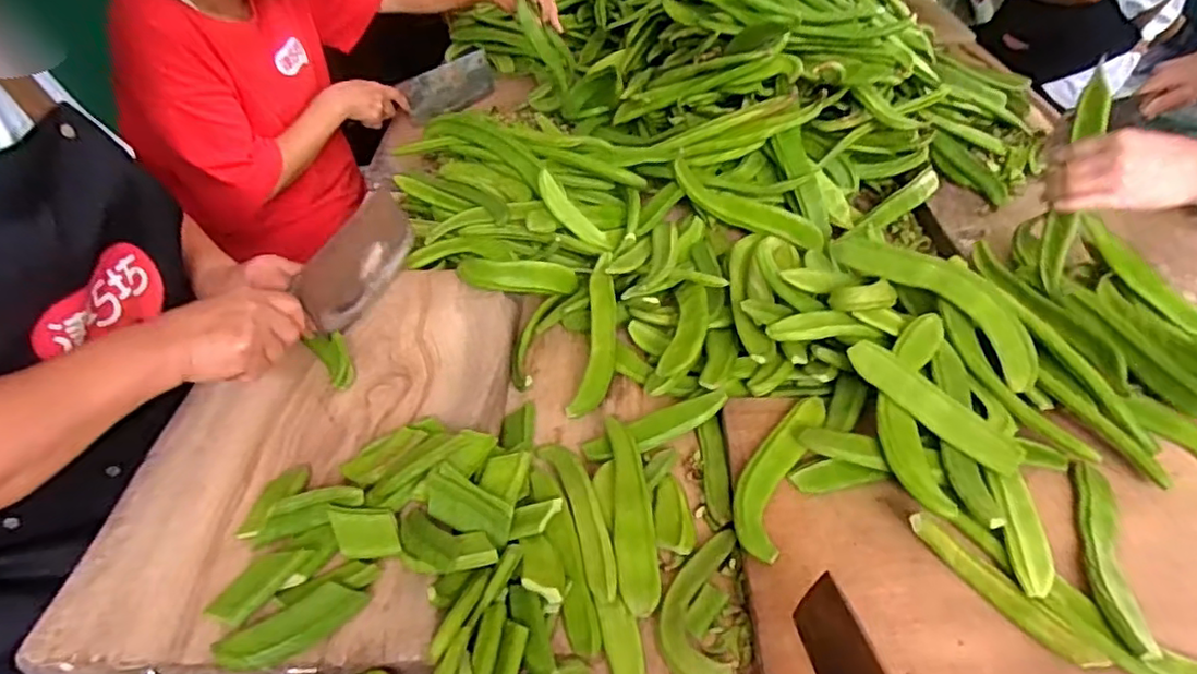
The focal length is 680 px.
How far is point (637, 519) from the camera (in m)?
0.57
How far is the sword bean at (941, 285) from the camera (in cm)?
65.8
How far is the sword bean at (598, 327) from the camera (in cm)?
73.5
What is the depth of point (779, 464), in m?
0.59
